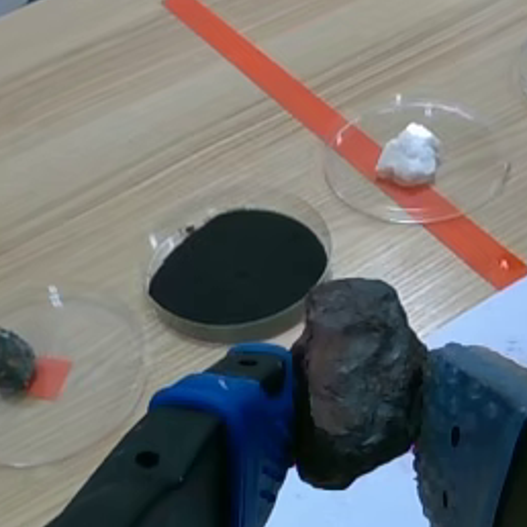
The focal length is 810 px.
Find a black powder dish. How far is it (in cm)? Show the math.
Location: (233, 272)
Opposite edges: (149, 278), (328, 267)
Apparent size = sqrt((328 - 149)**2 + (278 - 267)**2) = 179 px
Physical size ~ 8.3 cm
Distance = focal length * physical size / apparent size = 810 * 8.3 / 179 = 37.6 cm
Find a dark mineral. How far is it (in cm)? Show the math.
Location: (362, 360)
Opposite edges: (295, 385), (421, 385)
Apparent size = 421 - 295 = 126 px
Physical size ~ 2.2 cm
Distance = focal length * physical size / apparent size = 810 * 2.2 / 126 = 14.1 cm
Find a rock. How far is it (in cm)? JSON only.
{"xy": [7, 358], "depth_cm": 33.2}
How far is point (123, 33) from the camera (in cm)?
50.4
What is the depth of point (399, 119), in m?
0.427
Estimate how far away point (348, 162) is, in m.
0.411
